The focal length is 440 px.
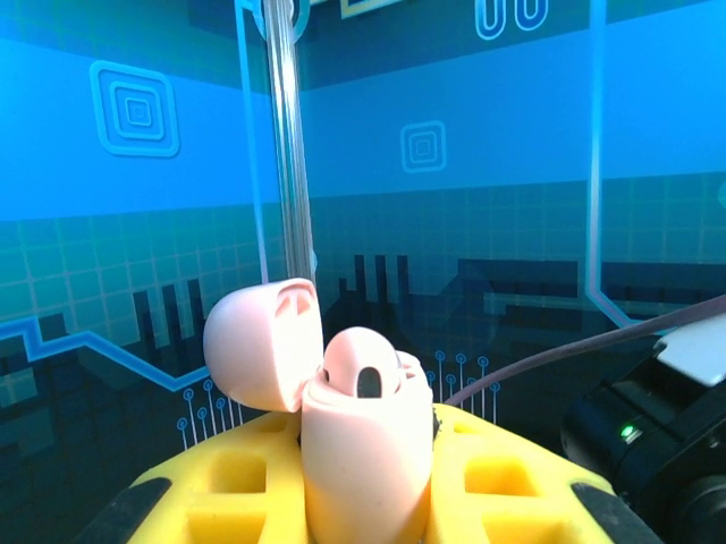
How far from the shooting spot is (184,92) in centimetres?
64.9

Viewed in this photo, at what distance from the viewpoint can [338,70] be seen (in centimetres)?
75.4

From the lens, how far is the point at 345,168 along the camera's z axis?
0.779 m

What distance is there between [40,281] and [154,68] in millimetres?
324

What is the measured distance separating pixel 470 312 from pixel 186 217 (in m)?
0.461

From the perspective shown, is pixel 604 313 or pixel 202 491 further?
pixel 604 313

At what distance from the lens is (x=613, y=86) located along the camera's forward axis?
1.812ft

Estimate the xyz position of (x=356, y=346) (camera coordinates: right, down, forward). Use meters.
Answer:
(-0.001, 0.012, 0.069)

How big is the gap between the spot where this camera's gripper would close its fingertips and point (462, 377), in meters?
0.676

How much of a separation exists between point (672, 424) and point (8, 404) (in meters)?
0.595

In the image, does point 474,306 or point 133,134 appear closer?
point 133,134

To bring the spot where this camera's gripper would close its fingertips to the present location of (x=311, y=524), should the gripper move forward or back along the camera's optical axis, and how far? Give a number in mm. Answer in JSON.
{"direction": "back", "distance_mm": 32}

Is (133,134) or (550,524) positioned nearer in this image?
(550,524)

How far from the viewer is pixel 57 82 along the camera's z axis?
507 millimetres

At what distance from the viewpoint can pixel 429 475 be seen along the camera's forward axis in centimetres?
6.8

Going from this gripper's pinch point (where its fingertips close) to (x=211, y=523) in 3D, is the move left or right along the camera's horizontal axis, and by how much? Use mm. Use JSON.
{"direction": "left", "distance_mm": 21}

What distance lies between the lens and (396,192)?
2.415ft

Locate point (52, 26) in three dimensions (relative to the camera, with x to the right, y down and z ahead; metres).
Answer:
(-0.357, -0.282, 0.503)

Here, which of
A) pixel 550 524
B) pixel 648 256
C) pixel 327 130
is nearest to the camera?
pixel 550 524

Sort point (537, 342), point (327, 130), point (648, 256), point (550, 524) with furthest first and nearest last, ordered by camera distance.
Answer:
point (327, 130), point (537, 342), point (648, 256), point (550, 524)

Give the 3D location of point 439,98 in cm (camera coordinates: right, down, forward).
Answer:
(11.7, -26.5, 67.2)

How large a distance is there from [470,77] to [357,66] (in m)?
0.197

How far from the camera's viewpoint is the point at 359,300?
31.98 inches

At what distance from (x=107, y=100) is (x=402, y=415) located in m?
0.640

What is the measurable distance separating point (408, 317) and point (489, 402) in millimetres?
190

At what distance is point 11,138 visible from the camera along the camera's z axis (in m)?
0.473

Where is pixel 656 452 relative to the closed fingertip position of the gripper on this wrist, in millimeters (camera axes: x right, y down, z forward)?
(115, 38, 80)
